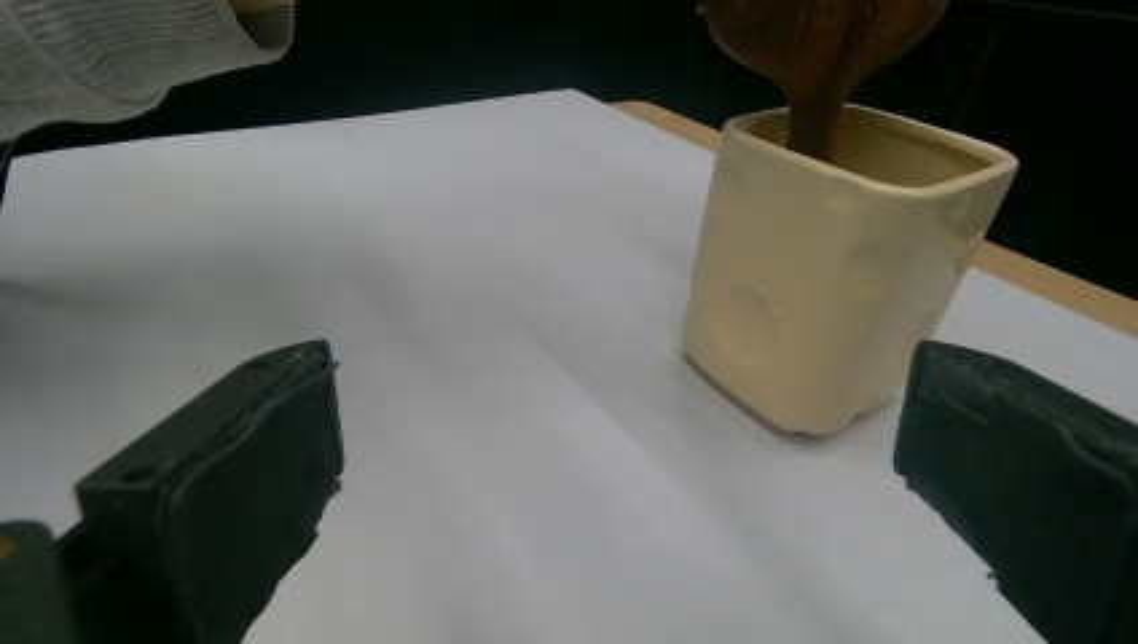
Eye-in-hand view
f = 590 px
approx. length of the glossy cream ceramic cup near (838,242) - 13 centimetres
the glossy cream ceramic cup near (838,242) measured width - 10 centimetres
the glossy cream ceramic cup near (838,242) depth value - 18 centimetres
